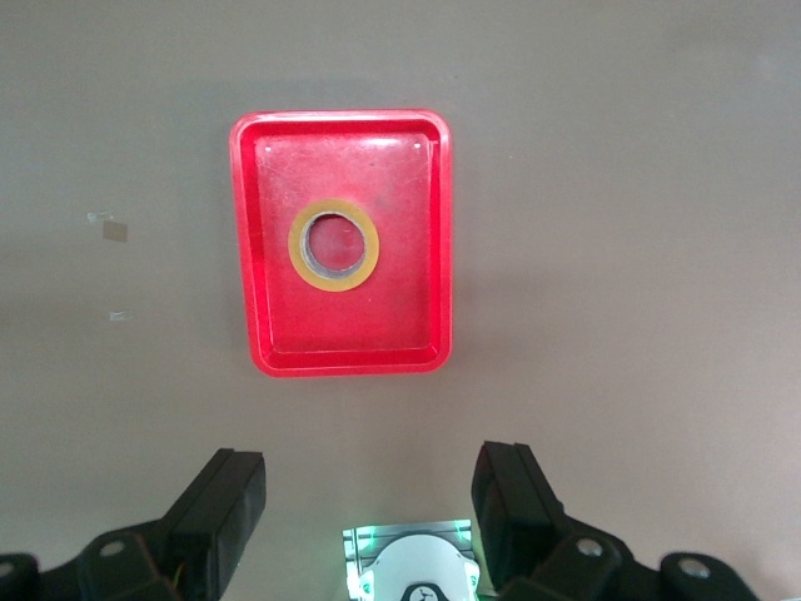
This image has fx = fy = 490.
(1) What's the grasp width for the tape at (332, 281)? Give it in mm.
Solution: about 110 mm
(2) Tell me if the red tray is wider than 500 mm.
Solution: no
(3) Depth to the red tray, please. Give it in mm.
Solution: about 617 mm
